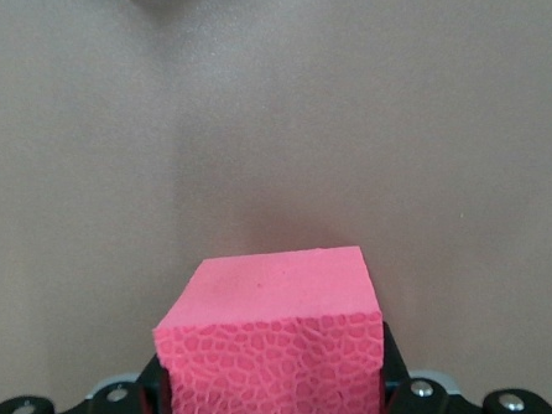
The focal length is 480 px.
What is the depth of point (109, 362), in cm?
18.3
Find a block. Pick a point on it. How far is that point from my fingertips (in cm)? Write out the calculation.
Where the fingertips would meet: at (282, 342), depth ≈ 16.4 cm
Block: at (267, 342), depth ≈ 12.0 cm
Forward = object depth − fingertip depth = 12.0 − 16.4 = -4.4 cm
Right of the fingertips ≈ -0.1 cm
Down from the fingertips ≈ -1.6 cm
Total distance = √(forward² + right² + down²) = √((-4.4)² + (-0.1)² + (-1.6)²) = 4.7 cm
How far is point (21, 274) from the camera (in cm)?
18.2
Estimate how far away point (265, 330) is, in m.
0.119
